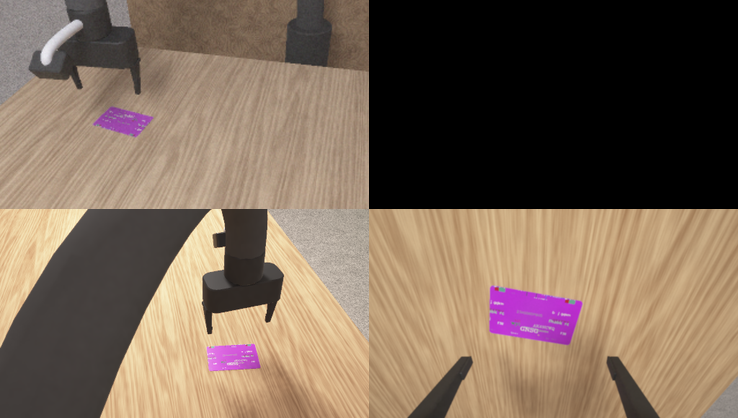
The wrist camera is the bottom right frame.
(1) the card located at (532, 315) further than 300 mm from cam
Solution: No.
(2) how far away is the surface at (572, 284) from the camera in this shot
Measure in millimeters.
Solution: Roughly 164 mm.
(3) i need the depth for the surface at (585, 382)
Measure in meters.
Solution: Roughly 0.232 m.
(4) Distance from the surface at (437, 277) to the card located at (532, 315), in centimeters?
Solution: Roughly 9.2 cm.
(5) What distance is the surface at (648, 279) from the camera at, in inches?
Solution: Roughly 6.4 in.
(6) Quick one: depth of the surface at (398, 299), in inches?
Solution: Roughly 6.8 in.
